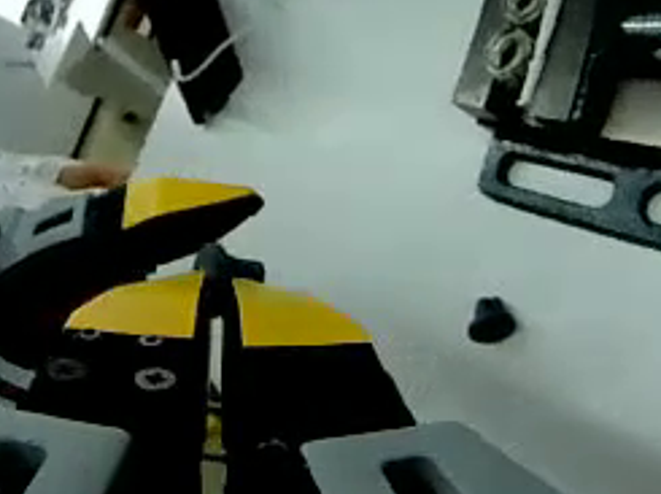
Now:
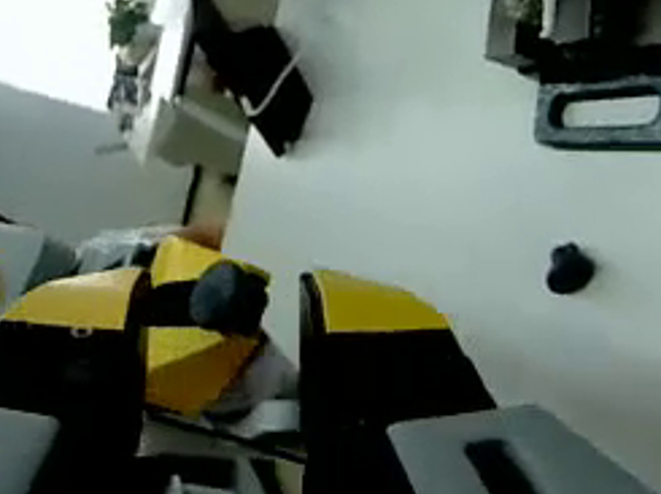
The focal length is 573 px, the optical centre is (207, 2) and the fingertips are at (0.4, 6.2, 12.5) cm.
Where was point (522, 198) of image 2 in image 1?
[452, 238]
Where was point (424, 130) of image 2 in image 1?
[359, 143]
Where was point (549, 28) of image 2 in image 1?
[527, 97]
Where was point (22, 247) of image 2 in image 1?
out of view
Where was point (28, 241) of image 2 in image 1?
out of view
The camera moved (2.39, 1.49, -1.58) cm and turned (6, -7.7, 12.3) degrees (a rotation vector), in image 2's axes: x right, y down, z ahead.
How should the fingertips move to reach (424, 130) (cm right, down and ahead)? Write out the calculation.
Match in image 1: (359, 143)
Lens distortion: too large to triangulate
Estimated depth ≈ 32.0 cm
Right of the camera ≈ 13.0 cm
Down from the camera ≈ 7.7 cm
Offset = (right, down, depth) - fingertips = (13.0, 7.7, 32.0) - (0.4, 6.2, 12.5) = (12.6, 1.5, 19.5) cm
Would the fingertips close on that exact spot? no
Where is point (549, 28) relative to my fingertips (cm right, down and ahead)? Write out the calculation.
Match in image 1: (527, 97)
Lens distortion: noticeable, but triangulation still works here
With the camera's turn undone = (527, 97) rotated by (-6, 7.7, -12.3) degrees = (665, 84)
Shift in x = 665 - 549 = 116 px
Pixels from centre = 665 - 207 = 458 px
Depth = (focal length · move right - pixels from centre · move ahead) / shift = (573 · 2.39 - 458 · (-1.58)) / 116 = (1369.47 - (-723.64)) / 116 = 2093.11 / 116 = 18.0 cm
Right of the camera ≈ 12.3 cm
Down from the camera ≈ 0.9 cm
Offset = (right, down, depth) - fingertips = (12.3, 0.9, 18.0) - (0.4, 6.2, 12.5) = (11.9, -5.3, 5.5) cm
Would the fingertips close on that exact spot? no
